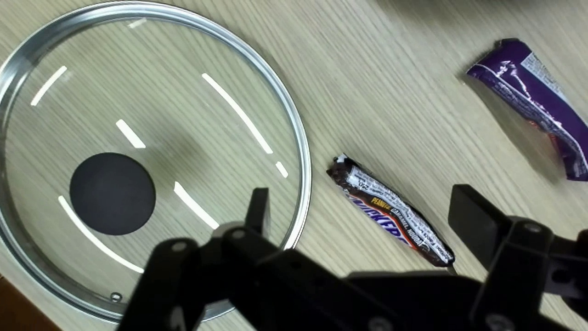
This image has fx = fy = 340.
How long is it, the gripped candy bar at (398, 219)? ~12.6 centimetres.
